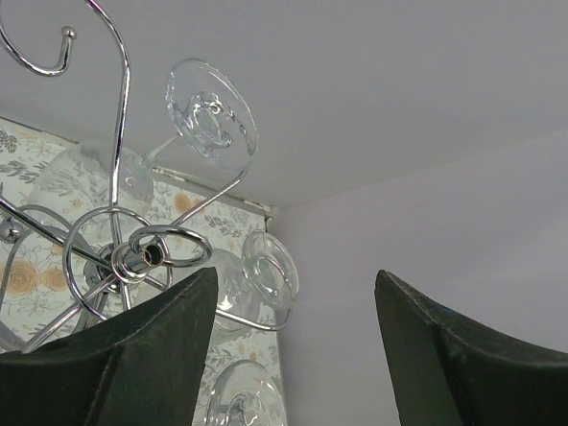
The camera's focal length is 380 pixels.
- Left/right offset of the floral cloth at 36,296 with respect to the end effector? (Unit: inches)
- 11.9 in left.
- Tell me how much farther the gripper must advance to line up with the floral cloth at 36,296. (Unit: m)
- 0.135 m.
